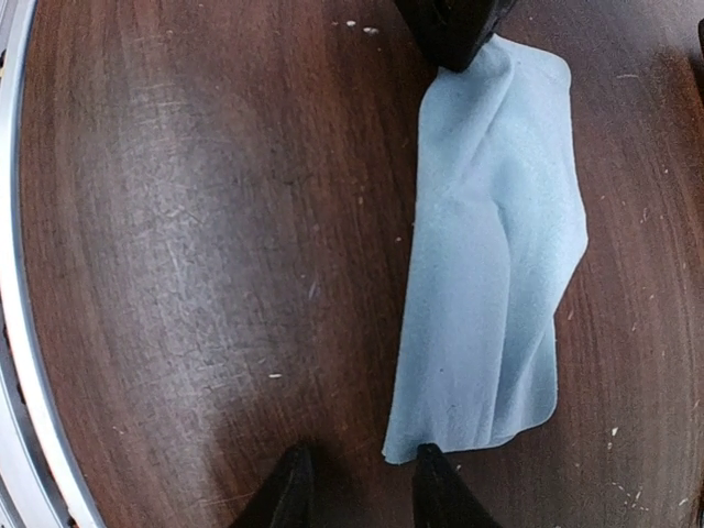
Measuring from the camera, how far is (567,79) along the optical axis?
11.5 centimetres

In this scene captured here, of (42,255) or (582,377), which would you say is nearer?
(42,255)

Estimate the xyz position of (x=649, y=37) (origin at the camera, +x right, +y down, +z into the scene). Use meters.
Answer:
(0.153, -0.117, 0.129)

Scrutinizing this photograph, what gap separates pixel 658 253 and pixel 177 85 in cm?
18.5

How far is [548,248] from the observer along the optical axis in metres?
0.100

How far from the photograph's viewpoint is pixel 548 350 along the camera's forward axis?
0.101 m

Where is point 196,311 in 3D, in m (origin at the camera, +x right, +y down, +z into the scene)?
(-0.043, 0.013, 0.093)

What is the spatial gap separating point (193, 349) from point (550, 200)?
11.1 cm

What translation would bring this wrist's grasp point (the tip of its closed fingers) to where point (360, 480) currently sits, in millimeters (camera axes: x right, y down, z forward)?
(-1, 9, 4)

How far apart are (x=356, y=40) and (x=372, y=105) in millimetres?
24

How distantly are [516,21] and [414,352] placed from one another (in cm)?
12.6

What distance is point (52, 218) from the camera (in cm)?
8.7

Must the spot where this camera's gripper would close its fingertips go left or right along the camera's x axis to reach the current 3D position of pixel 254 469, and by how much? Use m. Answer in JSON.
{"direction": "left", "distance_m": 0.031}

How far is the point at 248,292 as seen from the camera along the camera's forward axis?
0.312 feet

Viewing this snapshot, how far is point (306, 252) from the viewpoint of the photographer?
0.098 m

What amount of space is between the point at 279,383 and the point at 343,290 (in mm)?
30

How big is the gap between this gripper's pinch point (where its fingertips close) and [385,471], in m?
0.011

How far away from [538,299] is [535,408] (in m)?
0.036

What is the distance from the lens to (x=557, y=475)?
10.6cm

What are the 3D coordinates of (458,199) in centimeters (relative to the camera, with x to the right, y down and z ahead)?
(2.6, -1.6, 9.3)

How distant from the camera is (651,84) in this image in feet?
0.411

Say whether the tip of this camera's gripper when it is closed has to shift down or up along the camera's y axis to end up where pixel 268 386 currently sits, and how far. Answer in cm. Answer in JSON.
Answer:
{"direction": "up", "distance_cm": 2.1}

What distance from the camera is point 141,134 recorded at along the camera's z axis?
0.092m

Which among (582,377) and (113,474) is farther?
(582,377)
